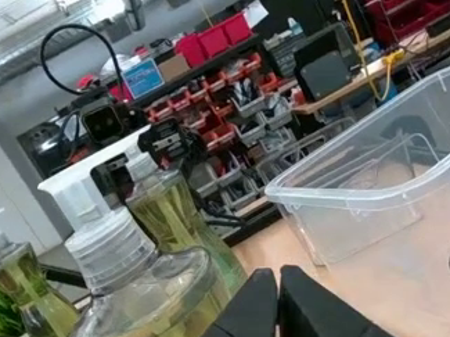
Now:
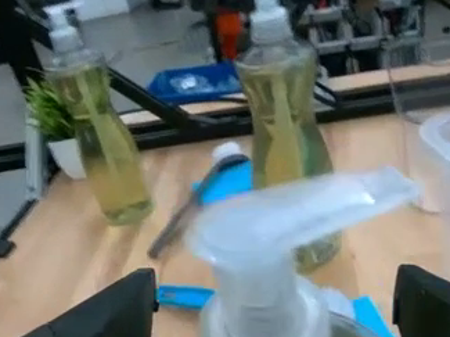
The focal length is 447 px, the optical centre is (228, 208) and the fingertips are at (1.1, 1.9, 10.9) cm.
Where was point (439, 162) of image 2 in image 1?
[290, 206]
